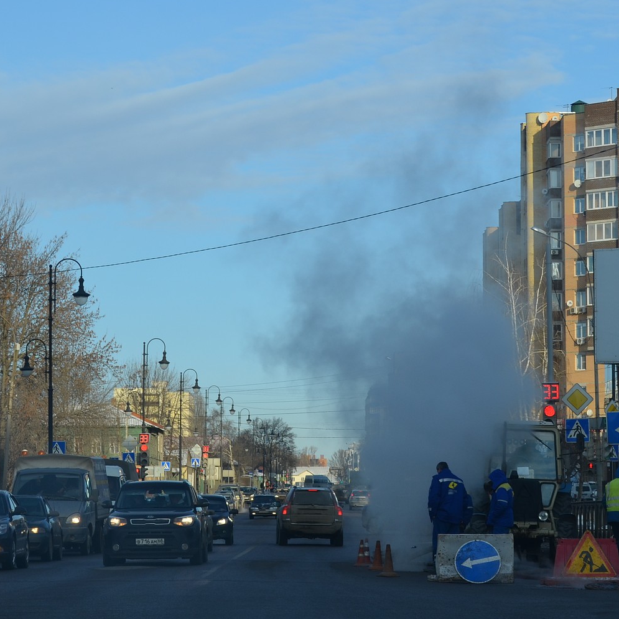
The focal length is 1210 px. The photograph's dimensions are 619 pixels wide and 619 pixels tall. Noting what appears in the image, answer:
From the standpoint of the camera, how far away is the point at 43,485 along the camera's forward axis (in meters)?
31.6

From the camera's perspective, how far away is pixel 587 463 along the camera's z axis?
43.3 m

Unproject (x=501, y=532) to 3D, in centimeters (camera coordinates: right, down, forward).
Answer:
(312, 363, 1974)

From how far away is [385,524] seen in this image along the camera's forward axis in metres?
23.0

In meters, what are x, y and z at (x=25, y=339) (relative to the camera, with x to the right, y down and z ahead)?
(-12.44, 1.30, 53.35)

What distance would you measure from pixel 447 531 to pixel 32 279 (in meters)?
36.9

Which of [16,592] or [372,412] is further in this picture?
[372,412]

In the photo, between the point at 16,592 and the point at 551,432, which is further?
the point at 551,432

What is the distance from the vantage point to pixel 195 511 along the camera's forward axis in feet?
79.8

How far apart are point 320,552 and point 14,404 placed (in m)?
28.2

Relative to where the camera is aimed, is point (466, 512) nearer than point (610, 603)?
No

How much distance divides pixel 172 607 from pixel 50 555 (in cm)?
1345

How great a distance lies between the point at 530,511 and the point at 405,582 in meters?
4.73

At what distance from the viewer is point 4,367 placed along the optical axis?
53.2 m

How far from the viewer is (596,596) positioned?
16484 mm

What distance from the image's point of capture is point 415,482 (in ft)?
74.8

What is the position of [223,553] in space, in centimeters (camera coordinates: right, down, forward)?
(-209, 594, 2966)

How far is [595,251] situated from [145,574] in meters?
14.0

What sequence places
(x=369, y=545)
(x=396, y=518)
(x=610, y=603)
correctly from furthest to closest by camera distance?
(x=369, y=545)
(x=396, y=518)
(x=610, y=603)

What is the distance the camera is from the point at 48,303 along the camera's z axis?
2113 inches

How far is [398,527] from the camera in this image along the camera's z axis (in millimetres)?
22841

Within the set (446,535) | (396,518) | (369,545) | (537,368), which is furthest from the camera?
(537,368)

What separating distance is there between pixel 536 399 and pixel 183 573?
8691 mm
